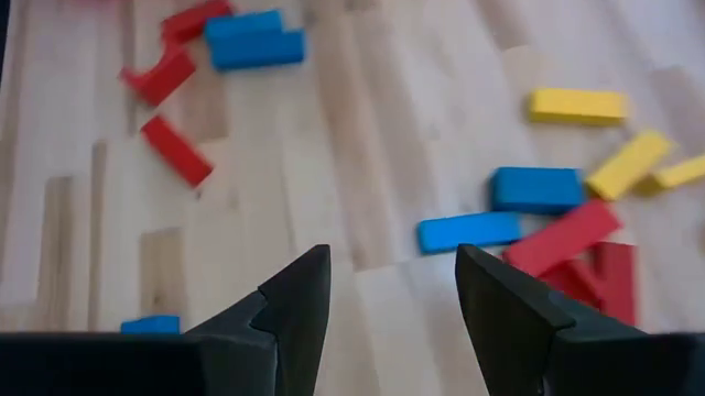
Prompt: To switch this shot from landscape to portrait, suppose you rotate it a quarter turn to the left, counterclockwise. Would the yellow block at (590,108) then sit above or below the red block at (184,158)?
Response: Above

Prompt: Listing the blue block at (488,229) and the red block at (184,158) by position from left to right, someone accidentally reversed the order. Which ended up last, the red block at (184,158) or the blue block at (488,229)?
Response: The red block

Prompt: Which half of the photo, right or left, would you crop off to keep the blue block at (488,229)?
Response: Left

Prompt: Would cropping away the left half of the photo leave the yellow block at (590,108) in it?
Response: Yes

